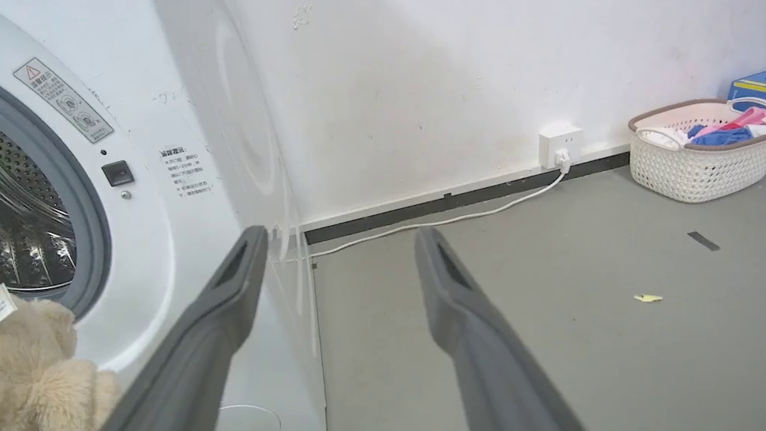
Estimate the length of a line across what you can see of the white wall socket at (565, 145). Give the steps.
Physical span ≈ 11.2 cm
Endpoints: (539, 145), (582, 145)
Span in pixels = 582 - 539 = 43 px
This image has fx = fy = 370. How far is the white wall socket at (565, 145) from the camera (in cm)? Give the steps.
Depth = focal length · physical span / span in pixels = 370 · 11.2 / 43 = 96.4 cm
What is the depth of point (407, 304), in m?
0.77
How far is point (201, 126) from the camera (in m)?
0.31
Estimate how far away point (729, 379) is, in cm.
49.8
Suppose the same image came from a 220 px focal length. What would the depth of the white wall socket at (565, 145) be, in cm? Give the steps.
Depth = focal length · physical span / span in pixels = 220 · 11.2 / 43 = 57.3 cm
